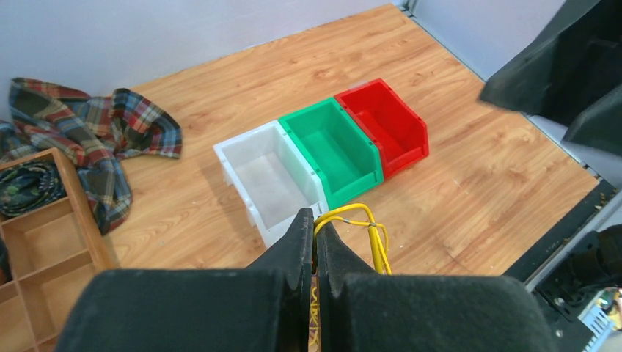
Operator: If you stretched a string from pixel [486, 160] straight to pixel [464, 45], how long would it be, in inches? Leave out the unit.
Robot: 15.9
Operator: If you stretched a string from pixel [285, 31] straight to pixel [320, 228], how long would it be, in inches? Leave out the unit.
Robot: 30.1
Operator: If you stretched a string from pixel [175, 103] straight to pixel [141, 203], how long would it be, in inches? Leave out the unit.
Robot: 9.0
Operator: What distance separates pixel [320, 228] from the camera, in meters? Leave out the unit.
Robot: 0.120
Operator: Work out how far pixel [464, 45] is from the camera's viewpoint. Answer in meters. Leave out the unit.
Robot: 0.886
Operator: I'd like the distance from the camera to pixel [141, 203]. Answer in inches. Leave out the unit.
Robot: 20.9
